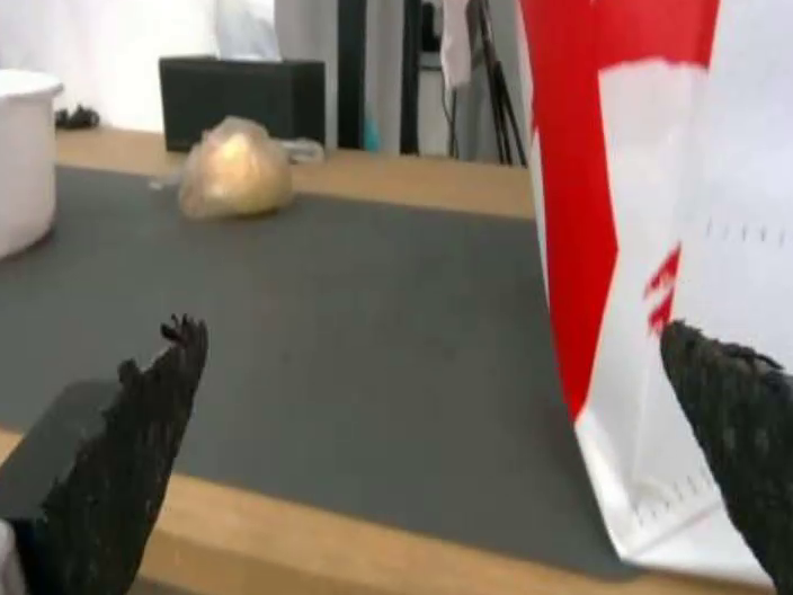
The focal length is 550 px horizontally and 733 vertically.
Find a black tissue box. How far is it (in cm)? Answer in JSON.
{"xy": [205, 88], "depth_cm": 75.1}
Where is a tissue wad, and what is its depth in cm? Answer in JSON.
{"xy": [235, 175], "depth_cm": 51.8}
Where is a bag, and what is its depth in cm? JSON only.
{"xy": [731, 82], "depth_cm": 17.2}
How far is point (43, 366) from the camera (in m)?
0.330
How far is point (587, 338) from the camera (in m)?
0.225
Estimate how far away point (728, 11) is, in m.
0.166
